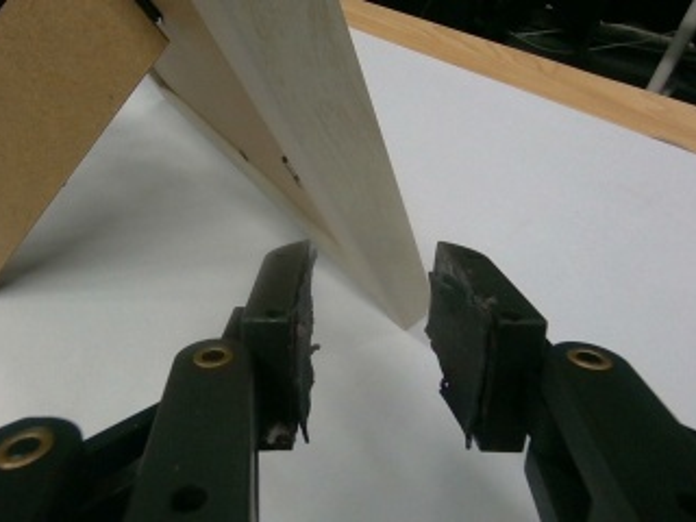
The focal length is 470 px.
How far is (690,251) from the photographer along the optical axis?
240 mm

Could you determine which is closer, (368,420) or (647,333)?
(368,420)

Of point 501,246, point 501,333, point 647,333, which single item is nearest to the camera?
point 501,333

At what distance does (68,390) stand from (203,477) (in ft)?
0.553

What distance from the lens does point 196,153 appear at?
0.948ft

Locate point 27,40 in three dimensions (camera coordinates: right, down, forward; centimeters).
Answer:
(-10.6, -7.3, 15.0)

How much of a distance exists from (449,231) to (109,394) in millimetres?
174

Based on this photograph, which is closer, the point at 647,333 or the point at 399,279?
the point at 399,279

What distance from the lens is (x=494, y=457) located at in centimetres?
17.0

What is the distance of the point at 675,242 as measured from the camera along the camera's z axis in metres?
0.244

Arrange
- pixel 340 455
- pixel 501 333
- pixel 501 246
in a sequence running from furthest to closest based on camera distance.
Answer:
pixel 501 246, pixel 340 455, pixel 501 333

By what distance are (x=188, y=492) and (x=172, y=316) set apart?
0.173 metres

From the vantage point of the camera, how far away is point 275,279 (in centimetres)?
8.5

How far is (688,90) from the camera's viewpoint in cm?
153.8

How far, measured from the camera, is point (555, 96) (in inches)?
14.86

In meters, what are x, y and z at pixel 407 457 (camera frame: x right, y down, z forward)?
(0.021, 0.070, 0.170)

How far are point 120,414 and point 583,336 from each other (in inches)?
7.55

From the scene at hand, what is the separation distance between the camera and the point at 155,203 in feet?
0.848

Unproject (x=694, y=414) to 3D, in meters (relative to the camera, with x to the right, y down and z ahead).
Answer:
(0.130, 0.058, 0.183)

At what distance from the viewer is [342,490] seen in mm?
162

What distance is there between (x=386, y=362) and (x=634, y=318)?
11.2 cm

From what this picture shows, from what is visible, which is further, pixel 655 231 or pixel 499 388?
pixel 655 231

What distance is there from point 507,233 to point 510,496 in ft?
0.423
